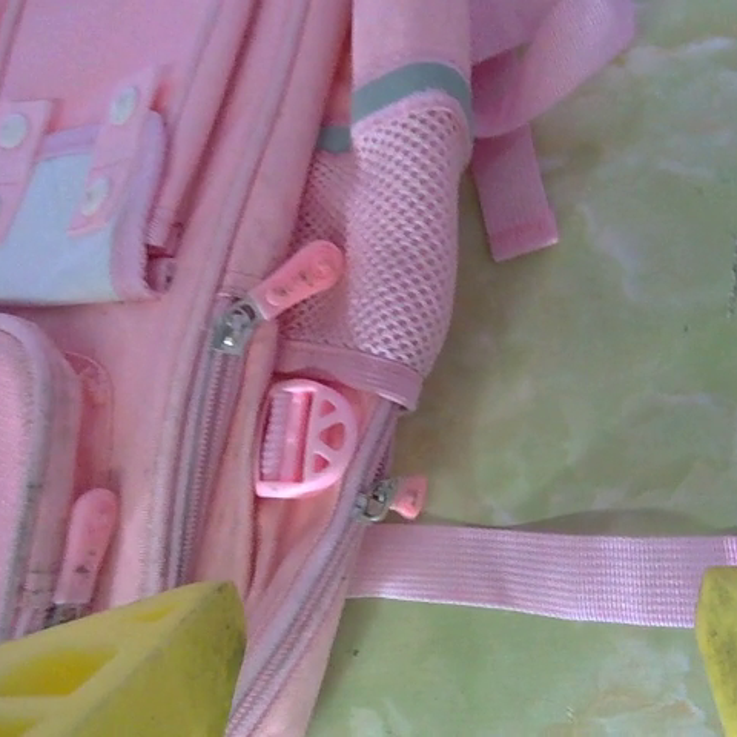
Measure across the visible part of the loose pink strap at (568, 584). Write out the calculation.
Physical span ≈ 2.6 cm
Edge pixels: (568, 619), (570, 535)
Span in the image = sqrt((570 - 568)^2 + (619 - 535)^2) = 84 px
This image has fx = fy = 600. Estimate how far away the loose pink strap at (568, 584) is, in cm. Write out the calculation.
Depth = focal length * physical span / span in the image = 600 * 2.6 / 84 = 18.6 cm
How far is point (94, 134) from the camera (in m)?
0.199
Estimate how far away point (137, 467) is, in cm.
16.6
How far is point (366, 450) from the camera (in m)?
0.163
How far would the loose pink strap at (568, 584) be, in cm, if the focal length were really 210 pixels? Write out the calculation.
Depth = focal length * physical span / span in the image = 210 * 2.6 / 84 = 6.5 cm
